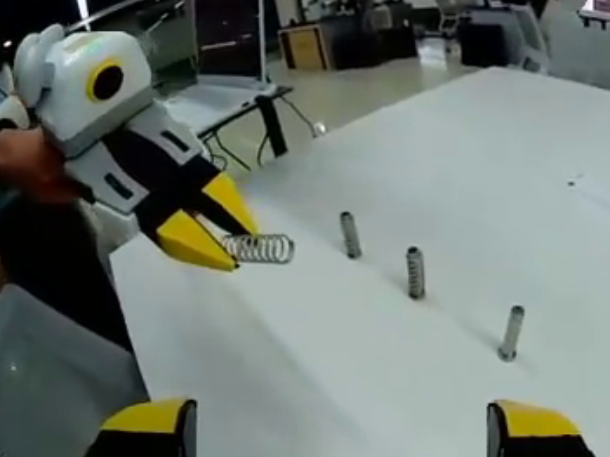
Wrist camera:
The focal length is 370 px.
sensor-to-pixel <501, 438> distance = 7 cm.
pixel <179, 249>–pixel <581, 119> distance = 79 cm.
pixel <581, 119> depth value = 59 cm.
pixel <344, 99> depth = 359 cm.
